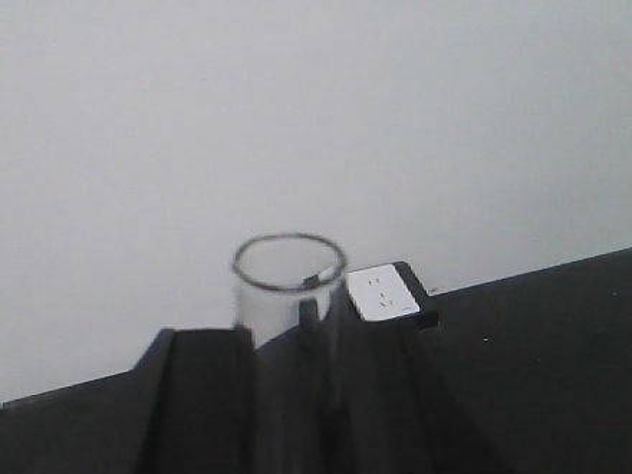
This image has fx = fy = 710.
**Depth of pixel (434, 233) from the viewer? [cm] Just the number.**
105.0

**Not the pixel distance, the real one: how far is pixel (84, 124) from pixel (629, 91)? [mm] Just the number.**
846

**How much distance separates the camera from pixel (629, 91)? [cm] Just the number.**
114.5

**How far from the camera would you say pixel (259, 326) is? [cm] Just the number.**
10.8

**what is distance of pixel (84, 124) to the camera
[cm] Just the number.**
77.9

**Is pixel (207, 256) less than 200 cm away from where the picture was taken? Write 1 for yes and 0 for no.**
1

